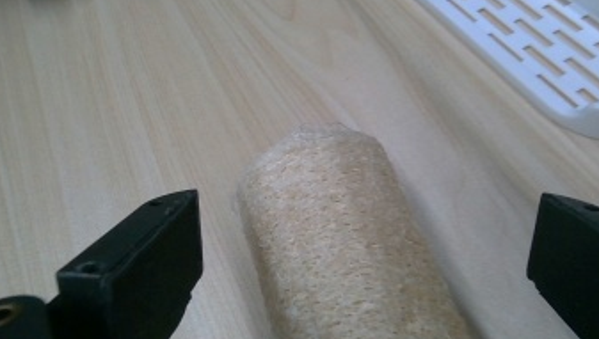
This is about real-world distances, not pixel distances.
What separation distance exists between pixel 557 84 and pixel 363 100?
84 mm

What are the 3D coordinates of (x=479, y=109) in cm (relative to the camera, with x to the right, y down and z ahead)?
(7.8, -2.6, 16.2)

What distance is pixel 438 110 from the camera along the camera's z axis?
16.5cm

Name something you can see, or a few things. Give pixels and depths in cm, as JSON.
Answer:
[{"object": "beige roll", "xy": [354, 268], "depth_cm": 8.9}]

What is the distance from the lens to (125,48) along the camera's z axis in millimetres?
214

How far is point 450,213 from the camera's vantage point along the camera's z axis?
0.14 m

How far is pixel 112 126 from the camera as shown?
0.19 m

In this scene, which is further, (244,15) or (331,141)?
(244,15)

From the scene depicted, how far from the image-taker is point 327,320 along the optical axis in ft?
0.28

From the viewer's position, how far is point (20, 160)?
0.18 metres

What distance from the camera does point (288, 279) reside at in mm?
93

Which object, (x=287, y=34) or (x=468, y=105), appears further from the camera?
(x=287, y=34)

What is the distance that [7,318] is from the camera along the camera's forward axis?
5.7 centimetres

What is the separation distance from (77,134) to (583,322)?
0.666ft

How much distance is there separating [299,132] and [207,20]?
0.14m

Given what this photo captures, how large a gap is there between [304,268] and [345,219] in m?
0.02

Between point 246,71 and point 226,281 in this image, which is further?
point 246,71

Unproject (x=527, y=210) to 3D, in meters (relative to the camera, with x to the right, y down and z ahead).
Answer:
(0.085, 0.015, 0.137)
